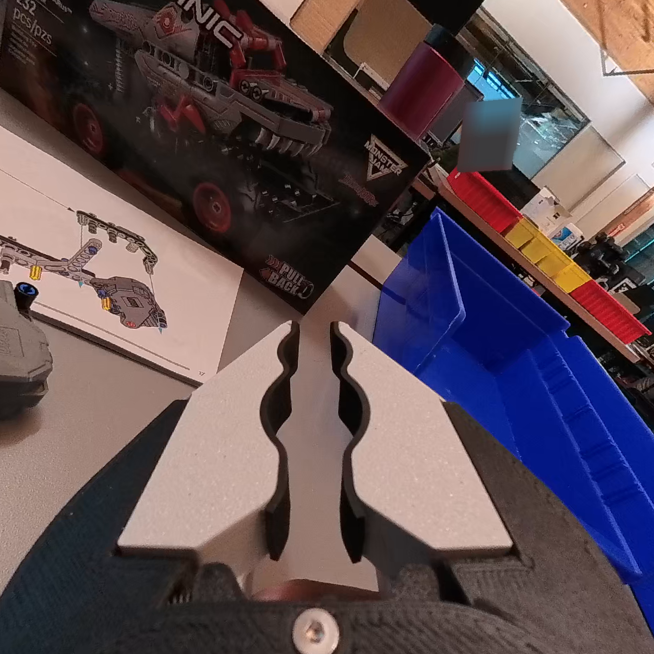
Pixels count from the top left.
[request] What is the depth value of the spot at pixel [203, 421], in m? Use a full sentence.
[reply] The spot at pixel [203, 421] sits 0.085 m from the camera.
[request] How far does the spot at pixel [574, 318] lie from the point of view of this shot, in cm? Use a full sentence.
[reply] The z-distance from the camera to the spot at pixel [574, 318] is 188.9 cm.
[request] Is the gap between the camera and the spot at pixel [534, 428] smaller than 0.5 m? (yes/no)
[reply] yes
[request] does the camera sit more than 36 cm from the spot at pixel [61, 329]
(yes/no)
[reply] no
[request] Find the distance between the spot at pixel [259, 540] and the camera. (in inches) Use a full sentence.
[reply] From the viewpoint of this photo, the spot at pixel [259, 540] is 2.7 in away.
